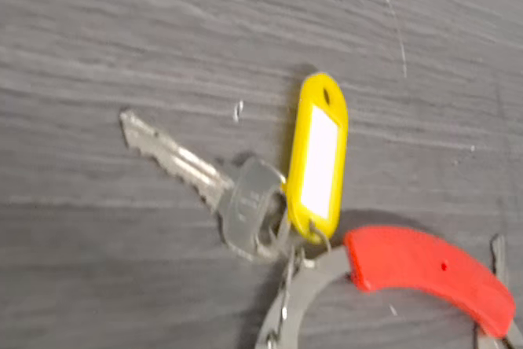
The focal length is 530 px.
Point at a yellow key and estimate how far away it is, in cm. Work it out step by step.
Pixel: (313, 186)
Endpoints: (309, 240), (324, 73)
Span in the image = √((324 - 309)² + (240 - 73)²) = 168 px
Actual span ≈ 4.8 cm
Depth = focal length · actual span / span in the image = 530 · 4.8 / 168 = 15.1 cm
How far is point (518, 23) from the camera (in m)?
0.25
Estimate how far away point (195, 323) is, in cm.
12.6
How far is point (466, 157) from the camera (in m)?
0.20
